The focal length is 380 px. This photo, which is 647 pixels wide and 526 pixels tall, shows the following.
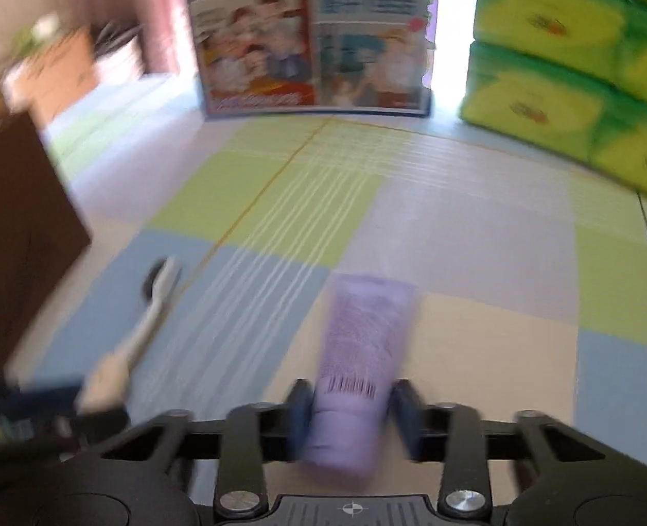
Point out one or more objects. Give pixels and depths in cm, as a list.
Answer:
- purple tube [361, 348]: 14.1 cm

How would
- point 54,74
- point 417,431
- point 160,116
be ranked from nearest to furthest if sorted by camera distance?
1. point 417,431
2. point 160,116
3. point 54,74

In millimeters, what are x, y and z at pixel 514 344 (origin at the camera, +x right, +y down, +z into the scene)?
(99, 41, 179)

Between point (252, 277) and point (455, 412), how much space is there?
15.2 centimetres

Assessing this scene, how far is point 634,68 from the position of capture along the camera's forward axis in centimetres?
19.9

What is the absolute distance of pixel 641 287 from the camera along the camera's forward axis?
0.197 meters

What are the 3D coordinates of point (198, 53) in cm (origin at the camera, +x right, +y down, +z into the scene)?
(-12.0, -19.9, 31.3)

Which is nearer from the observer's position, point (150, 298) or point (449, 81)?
point (150, 298)

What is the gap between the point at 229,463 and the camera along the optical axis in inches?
2.64

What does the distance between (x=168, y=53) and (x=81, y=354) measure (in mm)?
1458

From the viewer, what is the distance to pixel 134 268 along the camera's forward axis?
0.230 m

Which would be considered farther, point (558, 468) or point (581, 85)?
point (581, 85)

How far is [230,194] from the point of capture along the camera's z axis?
0.272m

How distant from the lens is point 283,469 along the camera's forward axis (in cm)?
14.5

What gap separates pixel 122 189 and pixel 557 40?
377 mm

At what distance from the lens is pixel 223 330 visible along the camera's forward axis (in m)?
0.195

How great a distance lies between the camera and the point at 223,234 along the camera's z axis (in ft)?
0.801

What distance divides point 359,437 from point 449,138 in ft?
0.908
